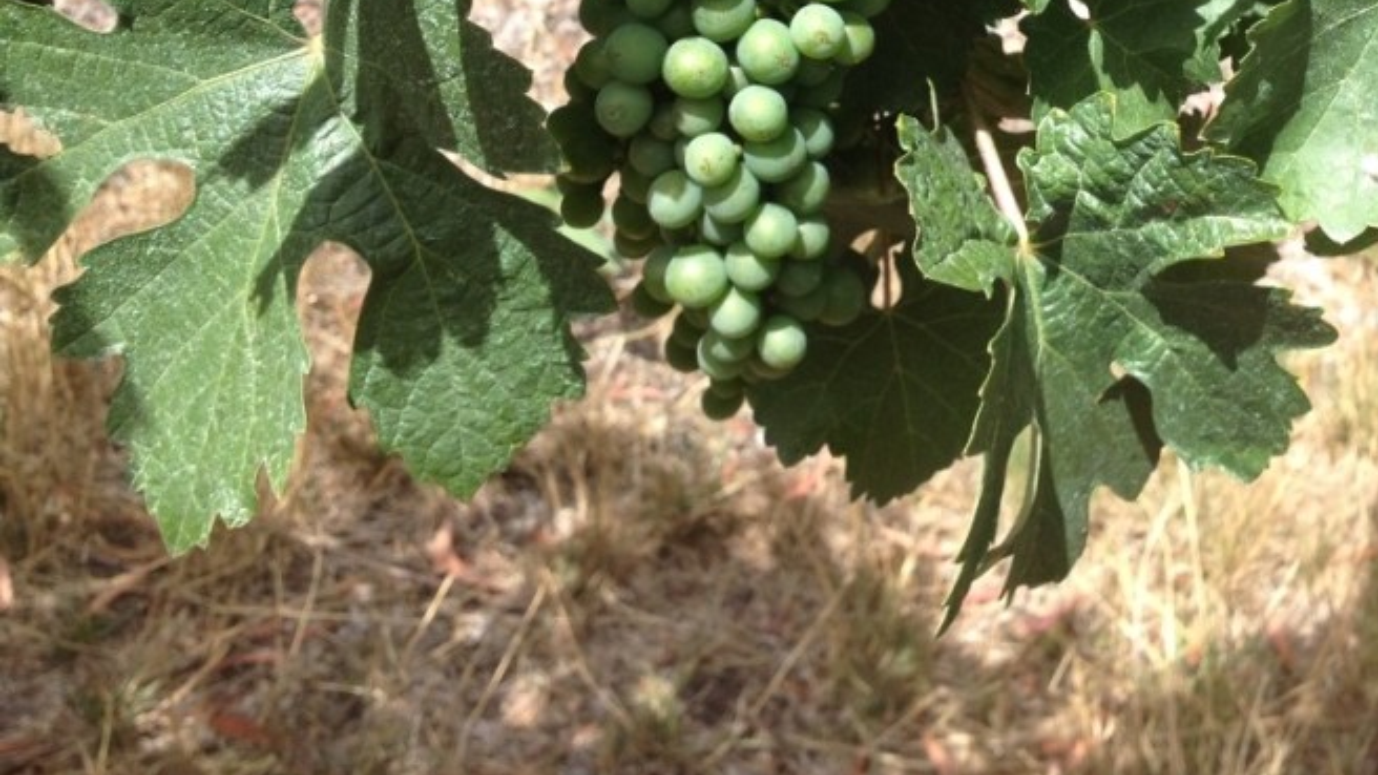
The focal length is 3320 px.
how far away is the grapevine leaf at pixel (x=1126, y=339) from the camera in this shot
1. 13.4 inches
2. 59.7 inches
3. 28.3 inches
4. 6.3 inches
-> 3
